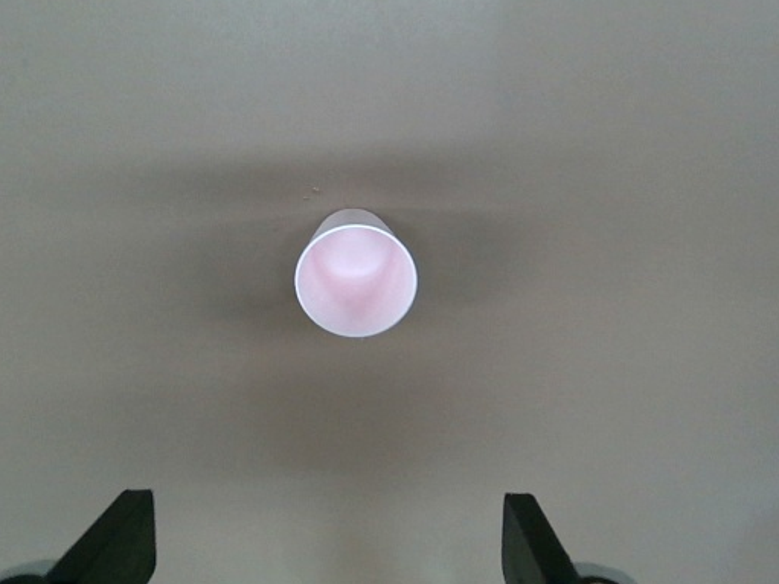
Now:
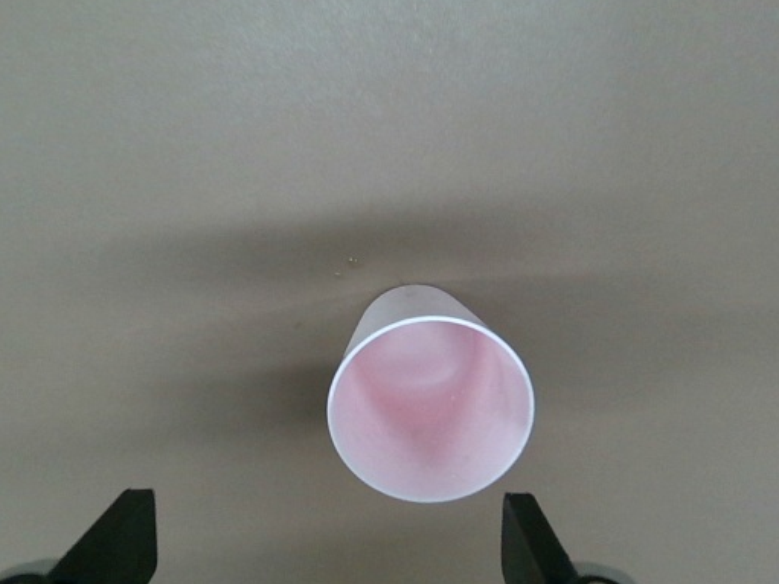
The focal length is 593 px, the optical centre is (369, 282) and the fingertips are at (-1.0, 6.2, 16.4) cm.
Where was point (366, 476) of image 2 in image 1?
[318, 319]
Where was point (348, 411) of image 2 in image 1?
[307, 282]
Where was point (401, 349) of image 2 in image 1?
[342, 249]
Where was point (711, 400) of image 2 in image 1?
[550, 301]
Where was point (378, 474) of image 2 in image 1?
[325, 320]
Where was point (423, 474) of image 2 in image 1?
[352, 323]
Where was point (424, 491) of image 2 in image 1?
[353, 331]
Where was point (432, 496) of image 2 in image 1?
[357, 333]
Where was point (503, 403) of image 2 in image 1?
[404, 283]
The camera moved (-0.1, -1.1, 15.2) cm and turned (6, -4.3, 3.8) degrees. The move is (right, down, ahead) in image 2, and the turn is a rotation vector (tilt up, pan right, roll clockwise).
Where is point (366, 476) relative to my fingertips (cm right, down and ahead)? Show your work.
Same point in image 1: (318, 319)
Lens distortion: small
With the camera's turn undone = (318, 319) rotated by (-6, 4.3, -3.8) degrees = (367, 384)
Parallax in y = 384 - 476 = -92 px
Pixels from centre = 384 - 282 = 102 px
Depth = (focal length * move down - pixels from centre * move ahead) / parallax = (593 * (-1.1) - 102 * 15.2) / (-92) = (-652.3 - 1550.4) / (-92) = -2202.7 / (-92) = 23.9 cm
Right of the camera = (x - centre x) * depth / focal length = (366 - 369) * 23.9 / 593 = -0.1 cm
Down from the camera = (y - centre y) * depth / focal length = (476 - 282) * 23.9 / 593 = 7.8 cm
From the fingertips = (right, down, depth) - fingertips = (-0.1, 7.8, 23.9) - (-1.0, 6.2, 16.4) = (0.9, 1.6, 7.5) cm
Would closing now pinch that exact spot? no
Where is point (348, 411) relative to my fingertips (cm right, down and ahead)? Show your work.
Same point in image 1: (307, 282)
Lens distortion: small
With the camera's turn undone = (307, 282) rotated by (-6, 4.3, -3.8) degrees = (354, 347)
Parallax in y = 347 - 411 = -64 px
Pixels from centre = 347 - 282 = 65 px
Depth = (focal length * move down - pixels from centre * move ahead) / parallax = (593 * (-1.1) - 65 * 15.2) / (-64) = (-652.3 - 988) / (-64) = -1640.3 / (-64) = 25.6 cm
Right of the camera = (x - centre x) * depth / focal length = (348 - 369) * 25.6 / 593 = -0.9 cm
Down from the camera = (y - centre y) * depth / focal length = (411 - 282) * 25.6 / 593 = 5.6 cm
From the fingertips = (right, down, depth) - fingertips = (-0.9, 5.6, 25.6) - (-1.0, 6.2, 16.4) = (0.1, -0.6, 9.2) cm
Would closing now pinch that exact spot? no
